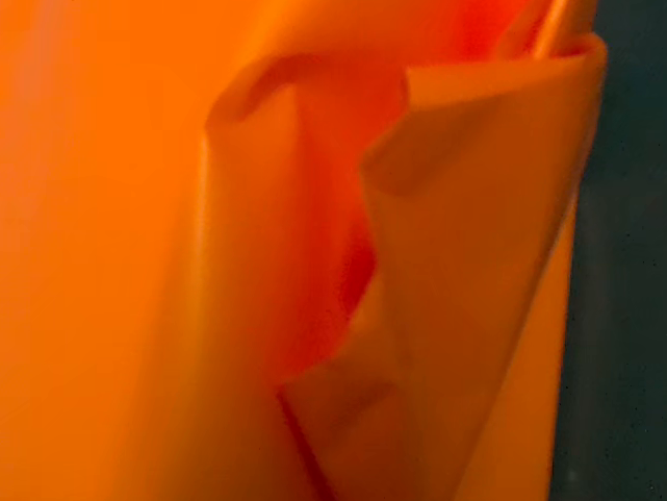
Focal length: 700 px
> how far away is the spot at (217, 52) from the camera in this shot
a) 27 cm
b) 8 cm
c) 15 cm
b)
> Is the spot at (23, 329) farther from the camera than the spot at (653, 347), or is it the other way around?
a) the spot at (23, 329)
b) the spot at (653, 347)
b)
> Tell me if the spot at (175, 304) is nearer to the camera than 5.2 cm.
a) No
b) Yes
a)
> Say how far the spot at (175, 304) is from the spot at (23, 329). Roughly is fine.
3 cm
> Camera-to-spot at (506, 96) range?
a) 39 cm
b) 8 cm
c) 85 cm
d) 18 cm
b)
